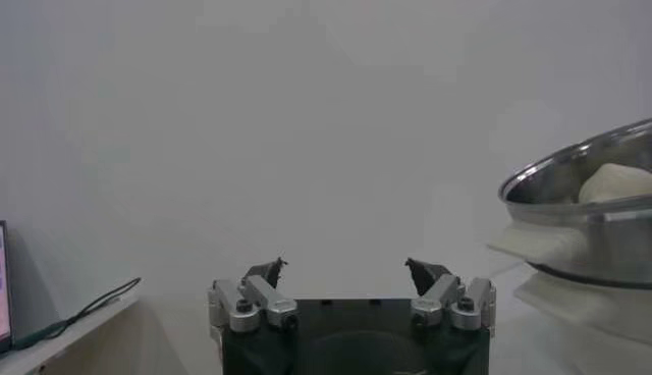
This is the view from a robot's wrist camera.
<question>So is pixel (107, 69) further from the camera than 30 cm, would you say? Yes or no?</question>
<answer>Yes</answer>
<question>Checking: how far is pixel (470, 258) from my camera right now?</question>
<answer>67.2 cm</answer>
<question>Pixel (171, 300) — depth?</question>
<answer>72.0 cm</answer>
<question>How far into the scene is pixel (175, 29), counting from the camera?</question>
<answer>65.1 cm</answer>
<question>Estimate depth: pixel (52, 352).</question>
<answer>55.1 cm</answer>
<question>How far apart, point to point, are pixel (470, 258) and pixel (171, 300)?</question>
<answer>63.4 cm</answer>
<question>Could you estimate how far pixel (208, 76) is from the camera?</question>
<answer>65.7 cm</answer>
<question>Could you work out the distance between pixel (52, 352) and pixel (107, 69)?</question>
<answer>52.4 cm</answer>
